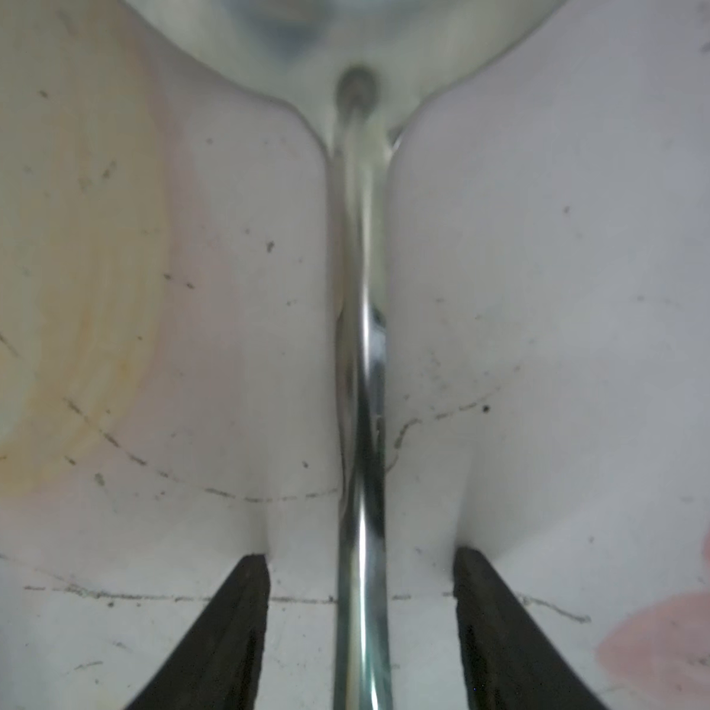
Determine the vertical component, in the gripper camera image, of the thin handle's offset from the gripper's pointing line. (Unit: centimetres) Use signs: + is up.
8.6
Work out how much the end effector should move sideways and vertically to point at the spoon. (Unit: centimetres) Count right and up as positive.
-0.1, 9.8
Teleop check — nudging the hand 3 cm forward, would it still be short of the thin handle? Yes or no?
no
